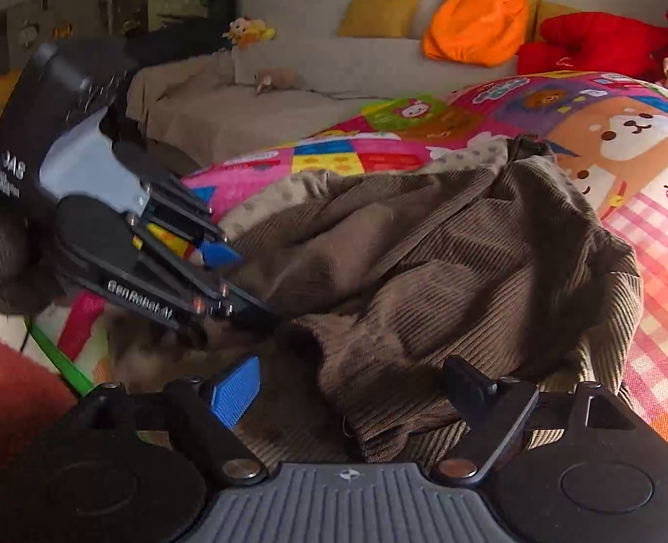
### Quick one: the spot at pixel (547,400) nearer the lens than the spot at pixel (472,331)? True or false?
True.

### How far into the scene is the spot at pixel (379,454), counting from the camera? Round it.
Maybe 0.13 m.

### Which one is farther, camera-wise: the spot at pixel (491,275) or the spot at pixel (592,356)?
Looks like the spot at pixel (491,275).

### what depth is the spot at pixel (81,221) at
Round it.
It's about 0.13 m away.

### Depth reading at the spot at pixel (122,262)? Round it.
Roughly 0.14 m from the viewpoint.

